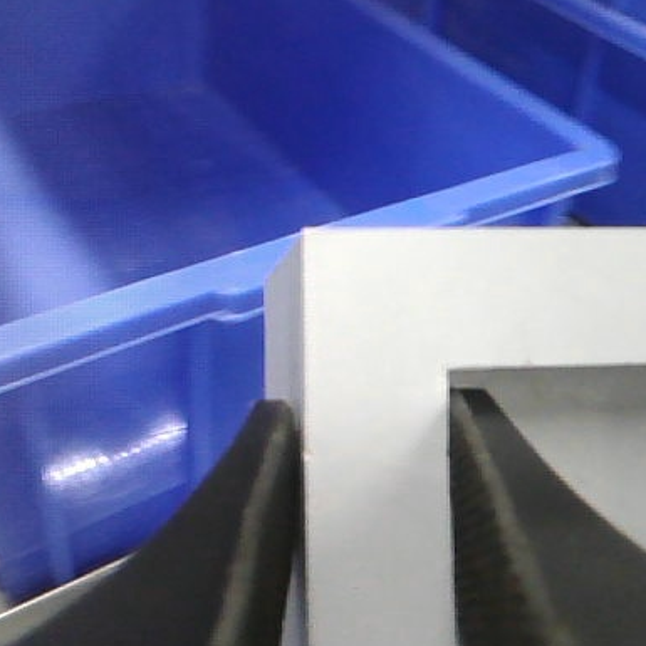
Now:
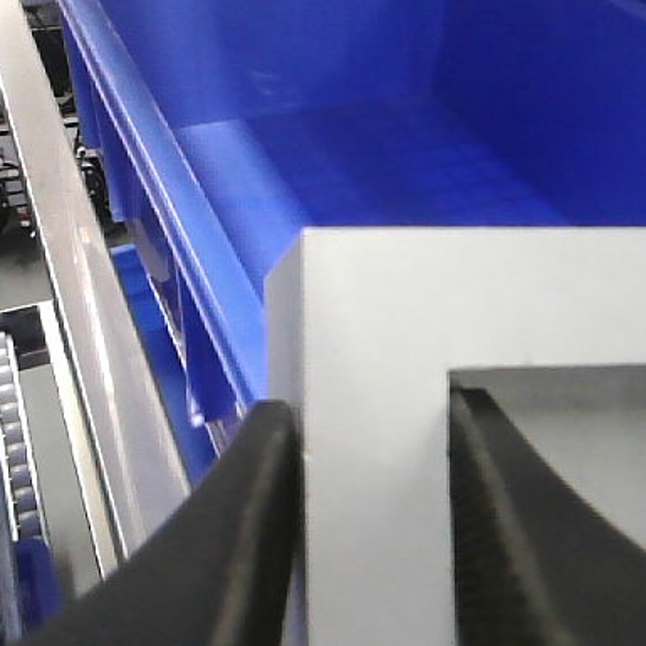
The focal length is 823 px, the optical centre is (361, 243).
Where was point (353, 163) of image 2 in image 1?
[115, 154]
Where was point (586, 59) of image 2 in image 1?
[318, 41]
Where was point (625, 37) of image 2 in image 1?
[343, 19]
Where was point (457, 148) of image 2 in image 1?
[223, 134]
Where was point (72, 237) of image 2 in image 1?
out of view
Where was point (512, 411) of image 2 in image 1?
moved
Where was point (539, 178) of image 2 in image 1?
[297, 157]
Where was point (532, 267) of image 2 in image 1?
moved
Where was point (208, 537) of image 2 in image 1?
on the gripper
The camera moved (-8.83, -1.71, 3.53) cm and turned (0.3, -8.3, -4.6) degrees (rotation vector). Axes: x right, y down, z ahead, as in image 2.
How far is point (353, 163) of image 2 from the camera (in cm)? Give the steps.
Match in image 1: (115, 154)
Lens distortion: small
With the camera's turn undone = (115, 154) rotated by (-0.3, 8.3, 4.6) degrees = (248, 147)
Parallax in x = 248 - 353 = -105 px
Pixels from centre = 248 - 361 = -113 px
Depth = (focal length * move right - pixels from centre * move ahead) / parallax = (823 * (-8.83) - (-113) * 3.53) / (-105) = (-7267.09 - (-398.89)) / (-105) = -6868.2 / (-105) = 65.4 cm
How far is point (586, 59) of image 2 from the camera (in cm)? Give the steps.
Match in image 1: (318, 41)
Lens distortion: small
With the camera's turn undone = (318, 41) rotated by (-0.3, 8.3, 4.6) degrees = (454, 47)
Parallax in x = 454 - 586 = -132 px
Pixels from centre = 454 - 361 = 93 px
Depth = (focal length * move right - pixels from centre * move ahead) / parallax = (823 * (-8.83) - 93 * 3.53) / (-132) = (-7267.09 - 328.29) / (-132) = -7595.38 / (-132) = 57.5 cm
